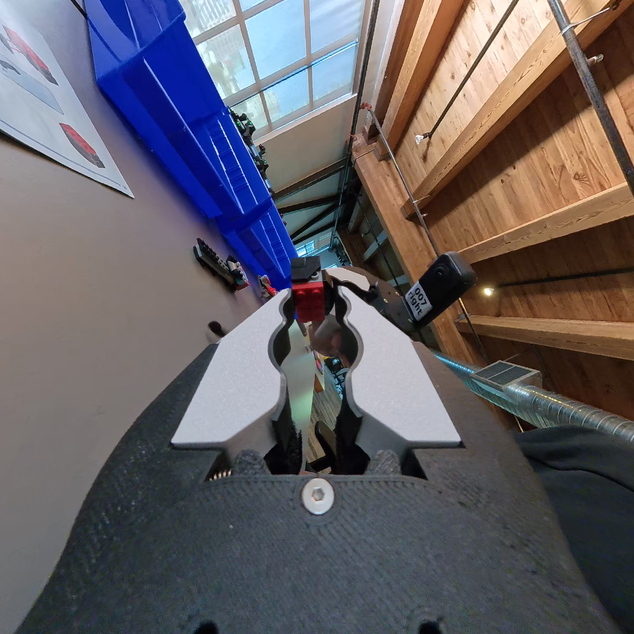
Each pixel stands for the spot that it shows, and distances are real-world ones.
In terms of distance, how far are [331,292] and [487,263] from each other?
4602mm

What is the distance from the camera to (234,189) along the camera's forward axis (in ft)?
1.44

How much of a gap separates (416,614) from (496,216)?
167.72 inches

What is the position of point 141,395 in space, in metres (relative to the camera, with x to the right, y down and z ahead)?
(-0.086, 0.038, 0.130)

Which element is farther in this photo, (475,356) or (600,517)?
(475,356)

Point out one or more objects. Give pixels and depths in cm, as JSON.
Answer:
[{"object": "red-and-black brick sub-assembly", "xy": [307, 296], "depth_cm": 13.5}]

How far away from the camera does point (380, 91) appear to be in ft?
12.83

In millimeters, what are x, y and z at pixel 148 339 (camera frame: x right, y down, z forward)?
(-98, 13, 154)

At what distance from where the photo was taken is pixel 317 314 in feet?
0.49

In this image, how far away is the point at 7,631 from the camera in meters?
0.06

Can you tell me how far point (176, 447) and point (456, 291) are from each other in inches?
11.13

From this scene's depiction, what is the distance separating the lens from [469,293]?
4539 mm

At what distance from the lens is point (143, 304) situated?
0.16 metres

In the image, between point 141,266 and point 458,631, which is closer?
point 458,631

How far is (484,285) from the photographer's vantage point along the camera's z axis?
4.17 m

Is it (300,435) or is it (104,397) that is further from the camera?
(300,435)

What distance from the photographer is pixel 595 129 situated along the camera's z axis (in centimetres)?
206.4

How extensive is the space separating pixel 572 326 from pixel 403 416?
388.3cm
